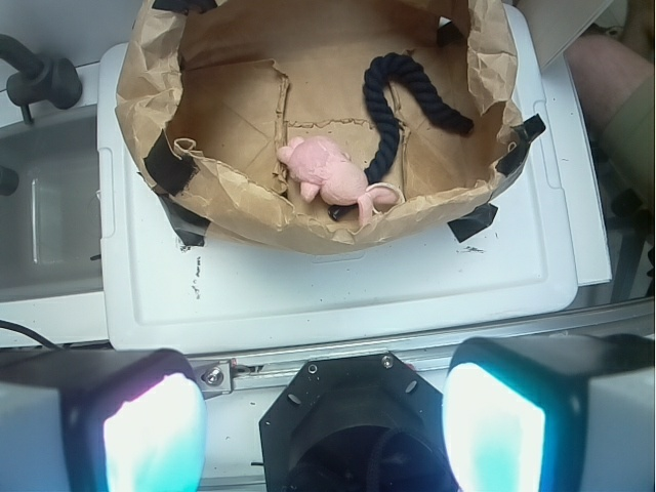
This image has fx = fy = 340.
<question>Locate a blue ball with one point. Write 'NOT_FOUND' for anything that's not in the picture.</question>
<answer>NOT_FOUND</answer>
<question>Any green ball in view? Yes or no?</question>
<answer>No</answer>
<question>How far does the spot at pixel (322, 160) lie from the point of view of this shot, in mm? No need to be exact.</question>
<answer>254 millimeters</answer>
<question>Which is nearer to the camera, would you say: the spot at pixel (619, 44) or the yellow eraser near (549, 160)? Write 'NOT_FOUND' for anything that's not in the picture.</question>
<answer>NOT_FOUND</answer>
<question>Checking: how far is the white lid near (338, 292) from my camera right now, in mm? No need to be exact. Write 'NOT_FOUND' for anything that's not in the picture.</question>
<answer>288 millimeters</answer>
